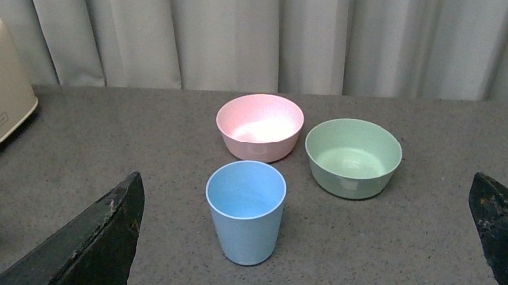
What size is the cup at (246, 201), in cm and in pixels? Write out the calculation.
Real span ~ 10.2 cm
Edges: (246, 161), (246, 265)
Apparent span = 265 - 161 = 104 px
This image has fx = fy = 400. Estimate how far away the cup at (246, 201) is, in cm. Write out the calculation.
Depth = focal length * real span / apparent span = 400 * 10.2 / 104 = 39.2 cm
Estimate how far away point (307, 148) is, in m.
0.50
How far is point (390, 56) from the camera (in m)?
0.68
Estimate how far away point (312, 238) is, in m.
0.43
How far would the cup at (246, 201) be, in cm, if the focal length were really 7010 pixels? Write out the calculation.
Depth = focal length * real span / apparent span = 7010 * 10.2 / 104 = 687.5 cm
